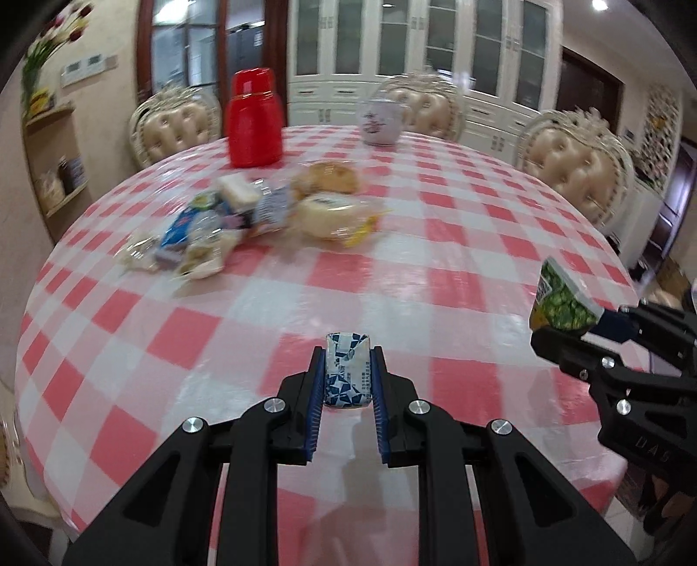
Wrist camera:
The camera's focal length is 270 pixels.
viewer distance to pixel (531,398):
156mm
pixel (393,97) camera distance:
1165mm
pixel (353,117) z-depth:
2001mm
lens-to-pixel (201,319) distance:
205mm
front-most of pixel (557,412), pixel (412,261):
pixel (557,412)
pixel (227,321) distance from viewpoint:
206mm
